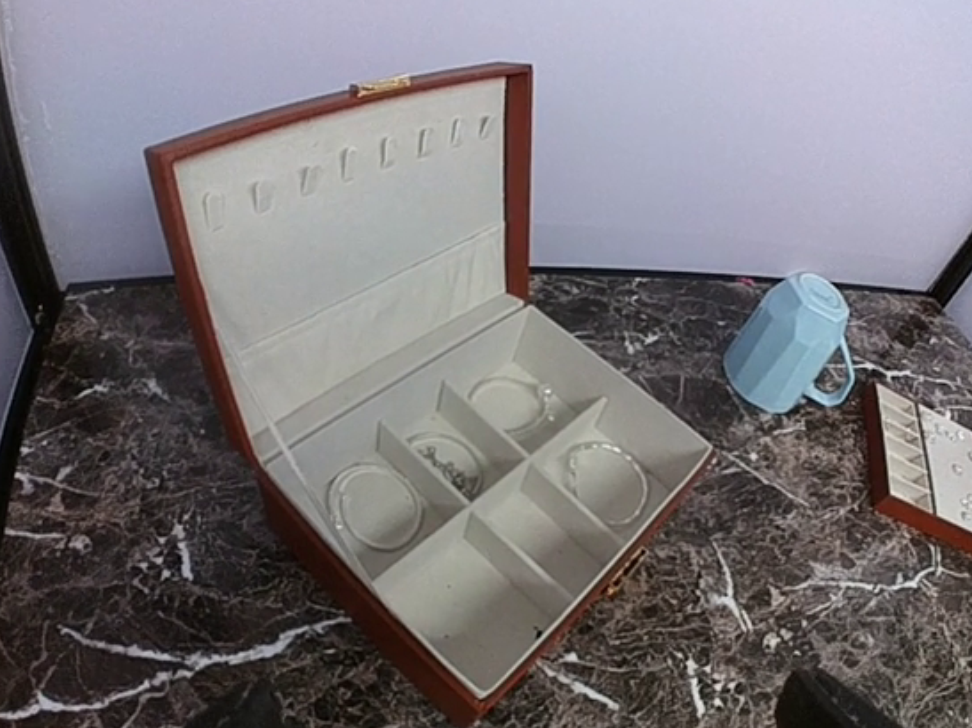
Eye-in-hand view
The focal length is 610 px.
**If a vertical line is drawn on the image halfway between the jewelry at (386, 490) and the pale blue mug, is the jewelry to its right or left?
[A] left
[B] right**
[A]

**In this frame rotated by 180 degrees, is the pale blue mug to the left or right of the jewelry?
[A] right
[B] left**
[B]

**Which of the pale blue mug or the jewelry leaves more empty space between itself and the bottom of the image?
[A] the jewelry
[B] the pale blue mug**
[B]

